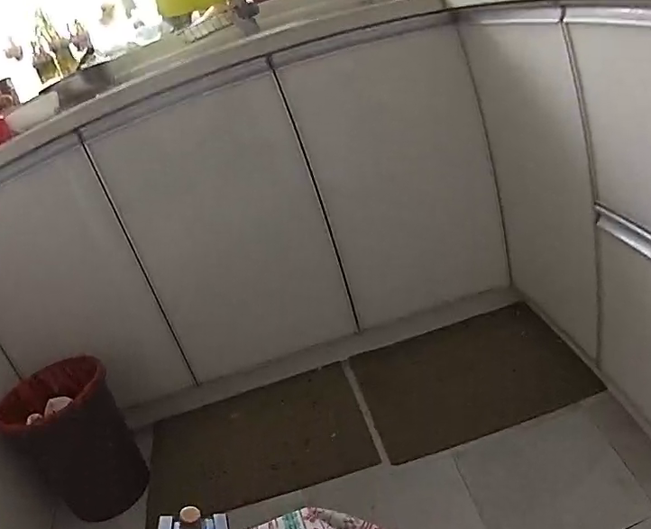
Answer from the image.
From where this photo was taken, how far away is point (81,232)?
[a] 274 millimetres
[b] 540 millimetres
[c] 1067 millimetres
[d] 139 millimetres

[c] 1067 millimetres

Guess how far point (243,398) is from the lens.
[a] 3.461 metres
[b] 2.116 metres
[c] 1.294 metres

[c] 1.294 metres

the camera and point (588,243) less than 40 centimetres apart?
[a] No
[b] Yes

[a] No

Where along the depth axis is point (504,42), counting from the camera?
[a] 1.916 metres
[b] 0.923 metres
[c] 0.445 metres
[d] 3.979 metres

[b] 0.923 metres

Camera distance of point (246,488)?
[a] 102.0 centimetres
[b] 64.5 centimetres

[a] 102.0 centimetres

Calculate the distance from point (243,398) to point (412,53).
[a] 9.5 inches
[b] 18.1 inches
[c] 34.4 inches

[c] 34.4 inches

